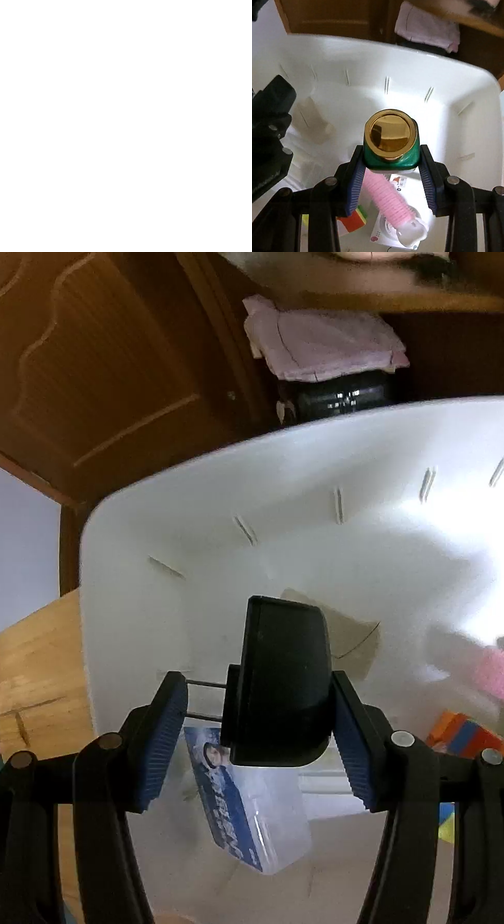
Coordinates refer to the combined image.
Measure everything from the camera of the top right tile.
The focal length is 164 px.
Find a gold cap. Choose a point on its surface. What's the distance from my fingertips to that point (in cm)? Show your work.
Where the fingertips would meet: at (394, 152), depth ≈ 12.9 cm
Gold cap: at (391, 145), depth ≈ 9.0 cm
Forward = object depth - fingertip depth = 9.0 - 12.9 = -3.9 cm
Right of the fingertips ≈ -0.2 cm
Down from the fingertips ≈ -1.5 cm
Distance = sqrt(forward^2 + right^2 + down^2) = sqrt((-3.9)^2 + (-0.2)^2 + (-1.5)^2) = 4.2 cm
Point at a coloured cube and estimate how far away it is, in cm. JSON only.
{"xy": [355, 219], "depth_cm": 11.5}
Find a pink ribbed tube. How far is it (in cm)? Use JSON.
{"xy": [389, 198], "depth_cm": 13.3}
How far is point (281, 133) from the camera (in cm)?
11.2
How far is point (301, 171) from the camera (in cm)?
17.3
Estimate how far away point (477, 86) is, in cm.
17.5
